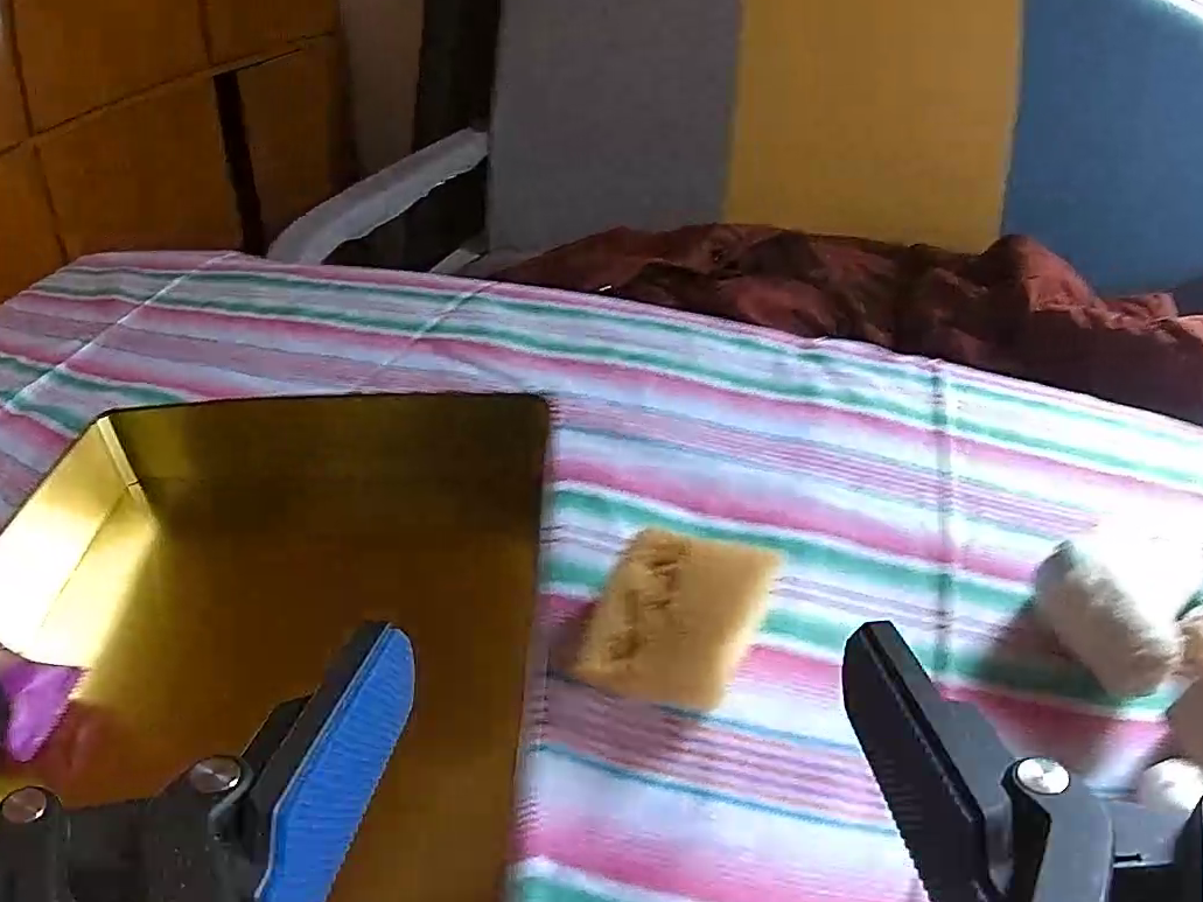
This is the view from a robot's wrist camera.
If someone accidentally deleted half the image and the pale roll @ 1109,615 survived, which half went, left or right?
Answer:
Left
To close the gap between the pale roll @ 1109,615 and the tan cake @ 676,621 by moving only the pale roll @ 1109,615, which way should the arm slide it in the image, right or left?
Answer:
Left
